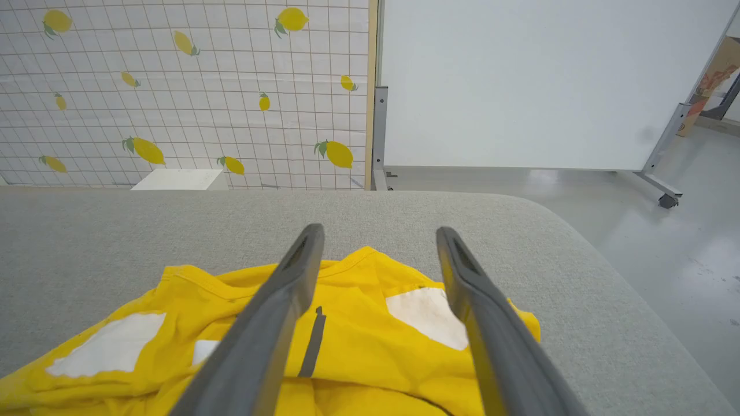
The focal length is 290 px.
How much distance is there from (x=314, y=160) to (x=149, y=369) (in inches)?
29.33

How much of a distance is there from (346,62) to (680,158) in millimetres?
1806

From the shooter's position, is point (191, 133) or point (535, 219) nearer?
point (535, 219)

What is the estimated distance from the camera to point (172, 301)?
219mm

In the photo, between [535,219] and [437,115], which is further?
[437,115]

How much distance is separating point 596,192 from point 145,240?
4.596 feet

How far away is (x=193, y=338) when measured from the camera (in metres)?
0.205

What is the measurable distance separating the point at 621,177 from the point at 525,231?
1.248m

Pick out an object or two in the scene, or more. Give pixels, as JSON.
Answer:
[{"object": "garment", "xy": [358, 341]}]

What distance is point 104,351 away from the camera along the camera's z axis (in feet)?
0.587

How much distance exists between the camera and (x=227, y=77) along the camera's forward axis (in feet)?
2.414

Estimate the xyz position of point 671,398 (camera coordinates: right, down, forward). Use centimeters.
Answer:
(23.7, 15.1, 20.5)

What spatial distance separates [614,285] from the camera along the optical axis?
0.307 meters

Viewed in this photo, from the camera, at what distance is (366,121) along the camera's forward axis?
809mm

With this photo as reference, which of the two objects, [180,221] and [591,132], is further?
[591,132]

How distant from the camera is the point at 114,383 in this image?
16.7cm

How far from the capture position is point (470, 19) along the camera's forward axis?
2.706ft

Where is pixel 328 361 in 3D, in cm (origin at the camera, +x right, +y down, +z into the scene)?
(-2.6, 10.3, 18.7)
